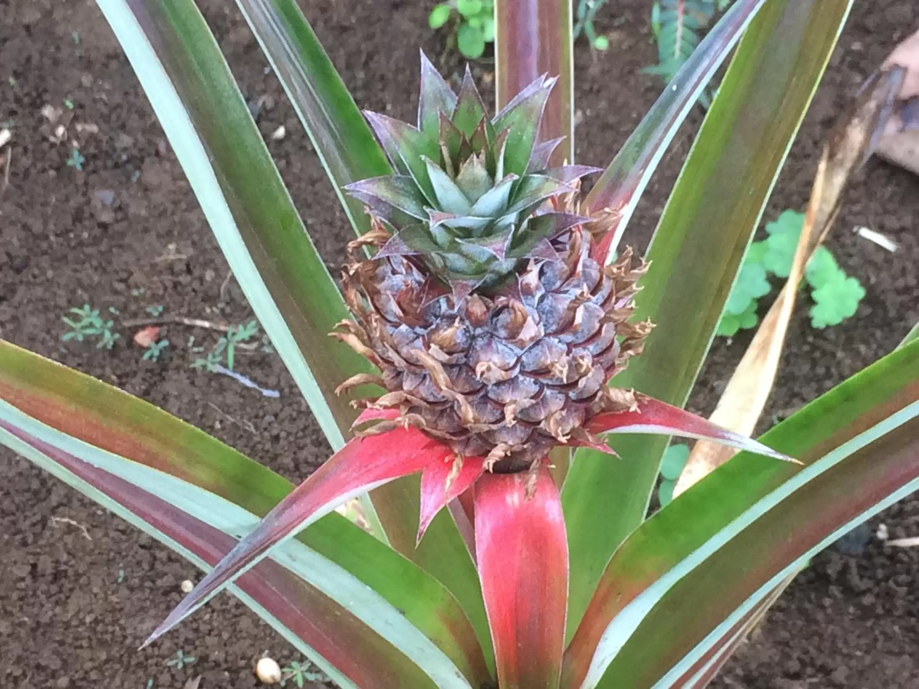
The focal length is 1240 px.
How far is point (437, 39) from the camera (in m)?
0.752
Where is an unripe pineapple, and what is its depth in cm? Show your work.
Location: (485, 284)
Opposite edges: (423, 56), (529, 464)
Size in pixels = √((529 − 423)² + (464 − 56)²) = 422 px
Actual size ≈ 13.2 cm
Depth = focal length × actual size ÷ size in pixels = 1240 × 13.2 ÷ 422 = 38.8 cm
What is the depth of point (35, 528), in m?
0.664
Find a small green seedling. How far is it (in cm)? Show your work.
Location: (778, 264)
Opposite edges: (734, 284), (857, 280)
Size in pixels = √((857 − 734)² + (284 − 280)²) = 123 px
Actual size ≈ 6.5 cm
Depth = focal length × actual size ÷ size in pixels = 1240 × 6.5 ÷ 123 = 65.5 cm
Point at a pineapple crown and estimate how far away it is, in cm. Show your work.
Location: (470, 183)
Opposite edges: (365, 113), (554, 258)
Size in pixels = √((554 − 365)² + (258 − 113)²) = 238 px
Actual size ≈ 7.3 cm
Depth = focal length × actual size ÷ size in pixels = 1240 × 7.3 ÷ 238 = 38.0 cm
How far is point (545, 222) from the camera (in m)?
0.384
